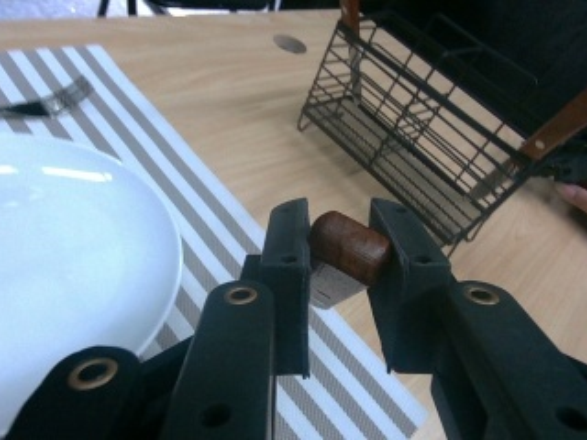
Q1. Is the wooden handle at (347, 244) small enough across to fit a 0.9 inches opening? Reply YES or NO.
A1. YES

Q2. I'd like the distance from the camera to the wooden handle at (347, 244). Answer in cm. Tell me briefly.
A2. From where the picture was taken, the wooden handle at (347, 244) is about 9.1 centimetres away.

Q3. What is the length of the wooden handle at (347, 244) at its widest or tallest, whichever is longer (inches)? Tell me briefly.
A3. Lengthwise, the wooden handle at (347, 244) comes in at around 0.7 inches.

